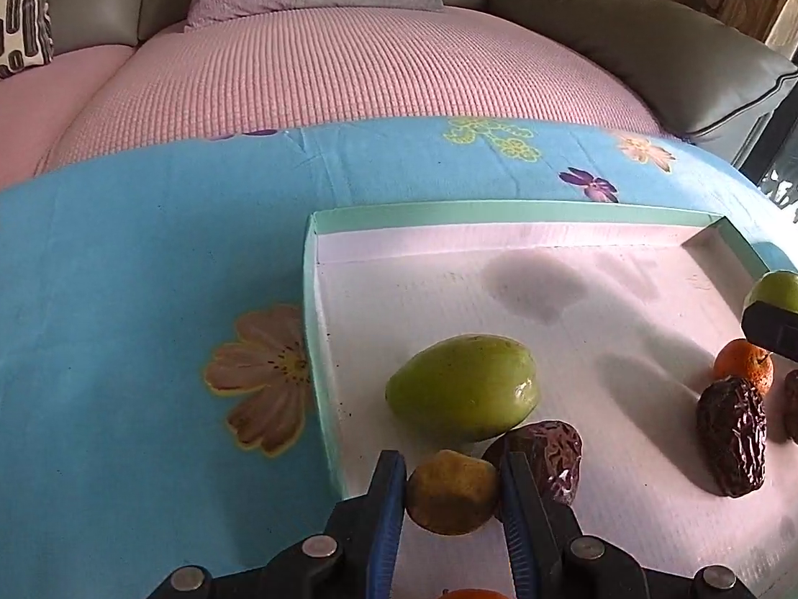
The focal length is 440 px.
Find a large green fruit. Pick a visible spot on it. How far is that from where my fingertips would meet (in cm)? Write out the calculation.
Where the fingertips would meet: pixel (446, 462), depth: about 13.1 cm
Large green fruit: pixel (469, 386), depth: about 14.6 cm
Ahead = object depth - fingertip depth = 14.6 - 13.1 = 1.5 cm
Right of the fingertips: about 0.8 cm
Down from the fingertips: about -2.2 cm
Total distance = sqrt(ahead^2 + right^2 + down^2) = sqrt(1.5^2 + 0.8^2 + (-2.2)^2) = 2.8 cm
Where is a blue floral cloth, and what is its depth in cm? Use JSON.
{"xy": [89, 410], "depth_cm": 14.2}
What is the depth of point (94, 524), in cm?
11.7
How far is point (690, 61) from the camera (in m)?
0.463
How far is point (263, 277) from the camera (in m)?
0.202
